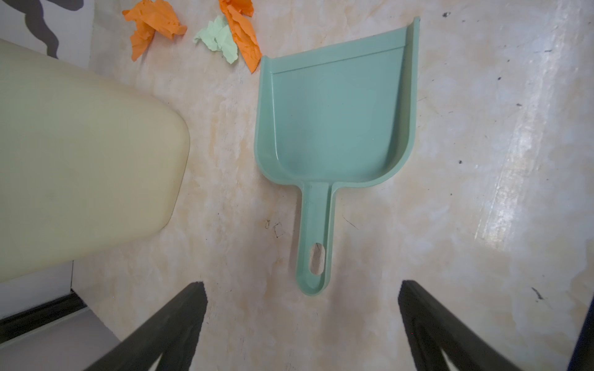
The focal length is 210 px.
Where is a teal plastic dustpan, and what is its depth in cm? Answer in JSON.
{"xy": [337, 101], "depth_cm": 19.8}
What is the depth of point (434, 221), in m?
0.166
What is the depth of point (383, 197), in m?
0.182
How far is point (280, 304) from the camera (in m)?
0.228
